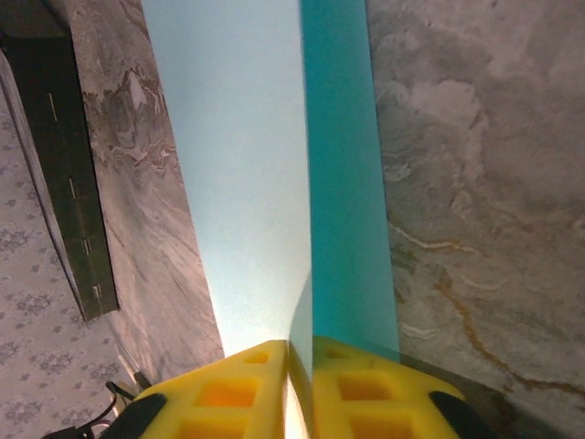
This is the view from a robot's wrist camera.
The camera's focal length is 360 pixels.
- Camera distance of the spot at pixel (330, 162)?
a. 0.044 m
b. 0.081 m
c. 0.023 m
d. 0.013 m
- b. 0.081 m
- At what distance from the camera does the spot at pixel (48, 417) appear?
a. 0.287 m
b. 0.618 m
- b. 0.618 m
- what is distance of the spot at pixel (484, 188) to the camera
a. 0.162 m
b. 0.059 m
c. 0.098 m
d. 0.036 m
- b. 0.059 m
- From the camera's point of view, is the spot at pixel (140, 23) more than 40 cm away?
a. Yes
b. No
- b. No
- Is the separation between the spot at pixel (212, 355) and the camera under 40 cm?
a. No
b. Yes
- b. Yes
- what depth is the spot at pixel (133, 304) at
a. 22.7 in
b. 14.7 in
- b. 14.7 in
